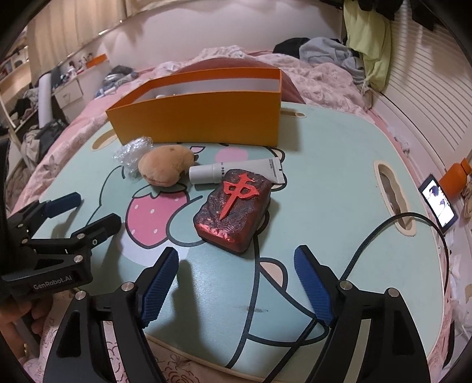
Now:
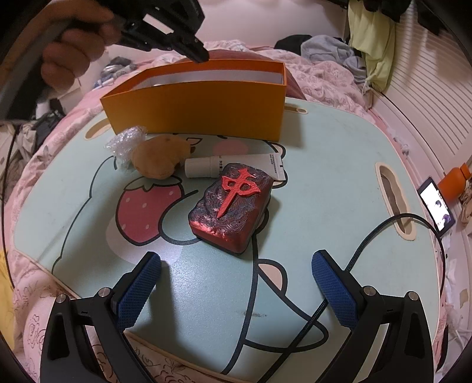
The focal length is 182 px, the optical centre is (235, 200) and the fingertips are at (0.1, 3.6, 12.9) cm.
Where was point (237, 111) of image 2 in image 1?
[237, 119]
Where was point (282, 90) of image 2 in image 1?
[277, 97]
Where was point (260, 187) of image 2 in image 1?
[258, 190]
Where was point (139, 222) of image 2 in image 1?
[148, 227]
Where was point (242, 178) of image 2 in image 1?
[242, 182]
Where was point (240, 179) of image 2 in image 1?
[240, 183]
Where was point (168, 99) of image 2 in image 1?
[171, 110]
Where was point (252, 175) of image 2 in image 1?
[251, 179]
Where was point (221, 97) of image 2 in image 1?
[221, 107]
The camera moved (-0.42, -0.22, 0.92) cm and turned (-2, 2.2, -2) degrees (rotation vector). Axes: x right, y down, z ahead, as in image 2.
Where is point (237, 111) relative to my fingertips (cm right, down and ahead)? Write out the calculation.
Same point in image 1: (237, 119)
Lens distortion: small
With the camera's turn undone = (237, 119) rotated by (2, -2.2, 2) degrees = (233, 111)
Parallax in x = 233 − 237 = -4 px, too small to triangulate
Estimated depth ≈ 16.5 cm
Right of the camera ≈ 0.2 cm
Down from the camera ≈ -8.8 cm
Offset = (right, down, depth) − fingertips = (0.2, -8.8, 16.5) − (0.1, 3.6, 12.9) = (0.1, -12.4, 3.6) cm
If I closed now, would that point be between the fingertips? no
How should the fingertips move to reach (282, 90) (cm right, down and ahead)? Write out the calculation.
Same point in image 1: (277, 97)
Lens distortion: too large to triangulate
Estimated depth ≈ 13.8 cm
Right of the camera ≈ 4.2 cm
Down from the camera ≈ -9.9 cm
Offset = (right, down, depth) − fingertips = (4.2, -9.9, 13.8) − (0.1, 3.6, 12.9) = (4.1, -13.5, 0.9) cm
If I closed now, would that point be between the fingertips? no
